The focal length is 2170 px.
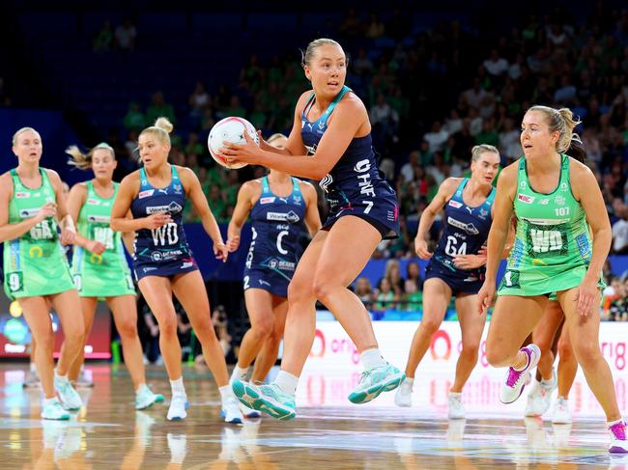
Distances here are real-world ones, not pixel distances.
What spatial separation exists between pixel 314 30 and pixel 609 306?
1698 centimetres

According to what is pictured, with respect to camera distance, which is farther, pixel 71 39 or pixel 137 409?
pixel 71 39

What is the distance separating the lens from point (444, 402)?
2002cm

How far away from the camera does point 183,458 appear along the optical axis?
11.9 meters

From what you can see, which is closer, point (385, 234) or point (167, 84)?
point (385, 234)

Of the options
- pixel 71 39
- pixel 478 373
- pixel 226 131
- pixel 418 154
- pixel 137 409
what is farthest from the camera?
pixel 71 39

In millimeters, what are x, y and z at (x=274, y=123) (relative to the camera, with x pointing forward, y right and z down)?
(38781, -700, -2005)

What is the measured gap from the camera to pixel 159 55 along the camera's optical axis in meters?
42.7

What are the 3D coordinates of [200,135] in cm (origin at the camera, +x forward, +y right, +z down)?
(4016, -210, -184)

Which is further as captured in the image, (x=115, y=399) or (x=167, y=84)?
(x=167, y=84)

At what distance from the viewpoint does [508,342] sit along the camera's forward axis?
1327cm

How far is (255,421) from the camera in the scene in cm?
1658

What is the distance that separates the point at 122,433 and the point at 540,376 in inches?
162

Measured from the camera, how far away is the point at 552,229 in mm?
13016

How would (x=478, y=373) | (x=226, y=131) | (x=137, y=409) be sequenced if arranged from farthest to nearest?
(x=478, y=373), (x=137, y=409), (x=226, y=131)

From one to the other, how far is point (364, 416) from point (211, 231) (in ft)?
6.29

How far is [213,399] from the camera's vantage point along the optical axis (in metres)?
20.8

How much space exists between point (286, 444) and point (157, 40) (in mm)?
30529

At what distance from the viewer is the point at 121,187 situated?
17.1 m

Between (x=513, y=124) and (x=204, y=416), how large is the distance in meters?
19.5

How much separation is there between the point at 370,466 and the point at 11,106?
27437 mm

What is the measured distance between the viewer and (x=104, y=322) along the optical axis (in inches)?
1410

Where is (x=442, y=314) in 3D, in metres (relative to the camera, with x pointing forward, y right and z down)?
(17.58, 1.05, 0.64)
